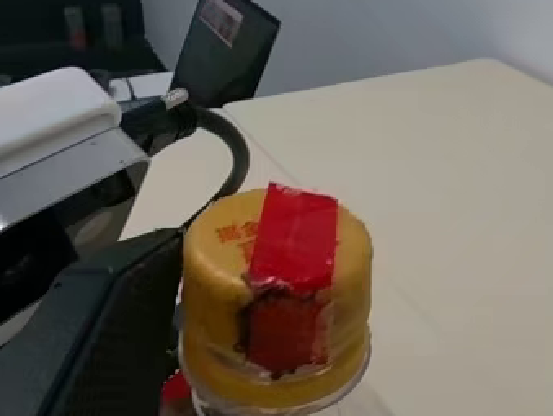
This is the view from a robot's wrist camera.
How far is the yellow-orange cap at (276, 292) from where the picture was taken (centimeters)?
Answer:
8.6 centimeters.
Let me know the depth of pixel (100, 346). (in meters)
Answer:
0.070 meters.
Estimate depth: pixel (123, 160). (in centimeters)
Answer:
13.3 centimeters.
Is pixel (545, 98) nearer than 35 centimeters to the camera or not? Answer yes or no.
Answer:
No.
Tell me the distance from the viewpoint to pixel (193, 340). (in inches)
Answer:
3.8 inches.
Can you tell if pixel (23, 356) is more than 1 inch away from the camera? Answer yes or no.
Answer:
Yes.
